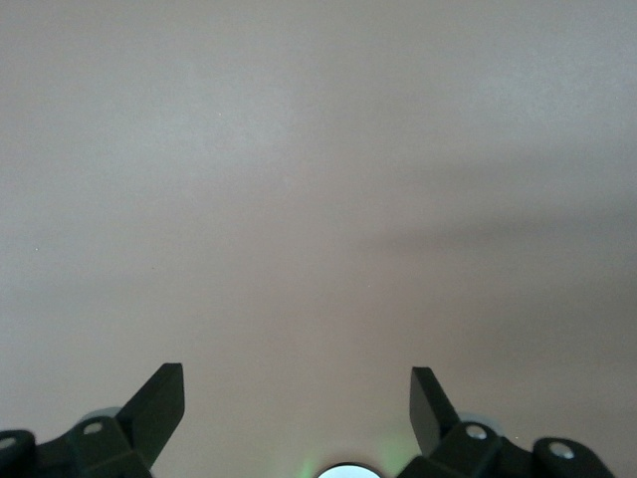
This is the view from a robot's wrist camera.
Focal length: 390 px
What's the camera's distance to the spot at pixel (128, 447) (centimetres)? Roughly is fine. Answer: 10 centimetres from the camera.
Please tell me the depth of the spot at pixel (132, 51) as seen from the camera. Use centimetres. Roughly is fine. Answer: That's 55 centimetres.
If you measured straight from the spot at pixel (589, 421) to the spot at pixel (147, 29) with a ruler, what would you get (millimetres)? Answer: The distance is about 930 millimetres.
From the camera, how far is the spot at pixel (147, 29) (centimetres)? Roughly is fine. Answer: I'd say 54 centimetres.
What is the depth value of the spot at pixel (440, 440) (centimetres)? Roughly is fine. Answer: Approximately 11 centimetres.
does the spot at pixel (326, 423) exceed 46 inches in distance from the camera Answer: no
